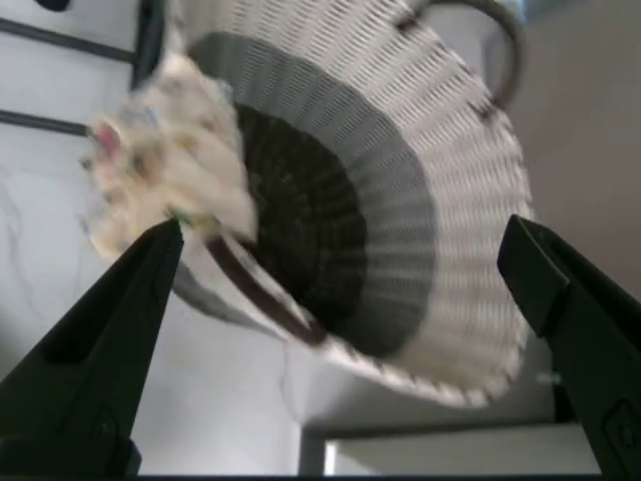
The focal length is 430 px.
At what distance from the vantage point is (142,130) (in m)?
0.240

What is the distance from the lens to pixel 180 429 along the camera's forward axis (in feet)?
2.337

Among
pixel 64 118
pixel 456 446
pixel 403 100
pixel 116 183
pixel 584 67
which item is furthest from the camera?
pixel 584 67

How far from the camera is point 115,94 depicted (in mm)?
712

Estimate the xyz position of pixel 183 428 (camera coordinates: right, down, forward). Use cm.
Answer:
(-23.1, 31.5, 71.4)

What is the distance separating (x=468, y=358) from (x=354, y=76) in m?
0.366

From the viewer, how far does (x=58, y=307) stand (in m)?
0.644

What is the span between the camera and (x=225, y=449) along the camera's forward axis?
74.5cm

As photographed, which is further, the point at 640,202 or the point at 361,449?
the point at 640,202

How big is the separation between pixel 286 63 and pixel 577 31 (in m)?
0.904

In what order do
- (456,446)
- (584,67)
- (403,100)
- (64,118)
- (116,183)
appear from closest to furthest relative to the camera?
(116,183) → (403,100) → (64,118) → (456,446) → (584,67)

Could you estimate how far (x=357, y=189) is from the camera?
0.715 meters

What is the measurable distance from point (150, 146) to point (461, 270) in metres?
0.433

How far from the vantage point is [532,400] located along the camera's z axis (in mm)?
1164

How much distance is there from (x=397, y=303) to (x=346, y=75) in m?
0.331

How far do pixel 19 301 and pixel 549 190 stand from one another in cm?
113.5

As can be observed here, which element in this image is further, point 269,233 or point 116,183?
point 269,233

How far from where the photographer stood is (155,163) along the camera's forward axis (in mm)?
247

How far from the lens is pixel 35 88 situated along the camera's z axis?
65.3 centimetres

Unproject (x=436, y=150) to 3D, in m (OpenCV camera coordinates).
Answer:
(0.148, -0.117, 0.560)

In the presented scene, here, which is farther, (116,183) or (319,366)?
(319,366)

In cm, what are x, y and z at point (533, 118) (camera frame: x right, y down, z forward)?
(55.4, -32.0, 113.1)

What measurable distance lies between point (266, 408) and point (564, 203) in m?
0.836
